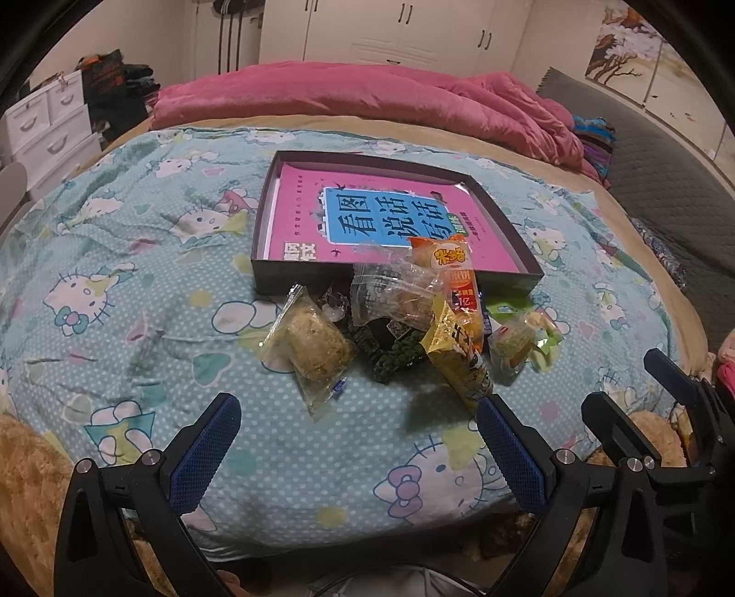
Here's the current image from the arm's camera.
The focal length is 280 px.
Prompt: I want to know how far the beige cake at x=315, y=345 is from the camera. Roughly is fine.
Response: 7 inches

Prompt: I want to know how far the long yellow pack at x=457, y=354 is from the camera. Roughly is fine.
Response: 6 inches

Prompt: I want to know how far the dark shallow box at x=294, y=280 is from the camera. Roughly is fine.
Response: 9 inches

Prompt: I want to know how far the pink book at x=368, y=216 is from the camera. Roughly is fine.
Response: 12 inches

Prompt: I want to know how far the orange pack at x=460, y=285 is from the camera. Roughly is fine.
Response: 8 inches

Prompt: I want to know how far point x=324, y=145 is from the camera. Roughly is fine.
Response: 17 inches

